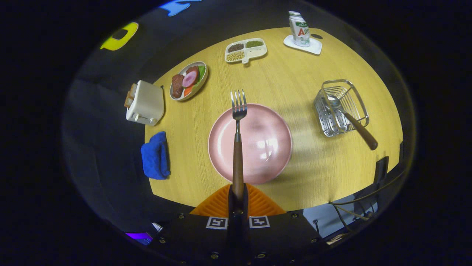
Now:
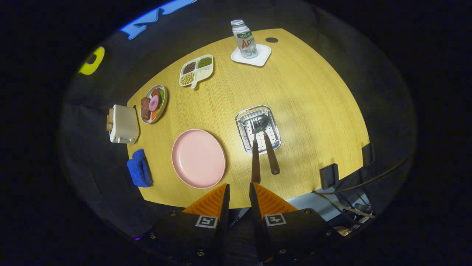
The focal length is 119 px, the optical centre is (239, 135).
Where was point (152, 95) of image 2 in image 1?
[188, 72]
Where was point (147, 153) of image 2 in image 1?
[169, 137]
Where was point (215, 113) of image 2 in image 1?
[275, 91]
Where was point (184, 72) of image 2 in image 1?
[230, 51]
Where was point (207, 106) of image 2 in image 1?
[263, 83]
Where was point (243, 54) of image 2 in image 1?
[297, 42]
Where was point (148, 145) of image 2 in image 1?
[173, 127]
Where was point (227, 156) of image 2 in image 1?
[291, 142]
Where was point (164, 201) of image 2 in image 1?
[179, 198]
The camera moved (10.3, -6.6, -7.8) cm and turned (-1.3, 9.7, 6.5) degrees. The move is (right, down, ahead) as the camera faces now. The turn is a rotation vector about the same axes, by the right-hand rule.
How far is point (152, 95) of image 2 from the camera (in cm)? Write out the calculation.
In image 1: (188, 72)
Lens distortion: too large to triangulate
Estimated depth ~ 42.0 cm
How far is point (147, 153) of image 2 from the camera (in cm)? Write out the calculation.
In image 1: (169, 137)
Lens distortion: too large to triangulate
Estimated depth ~ 42.6 cm
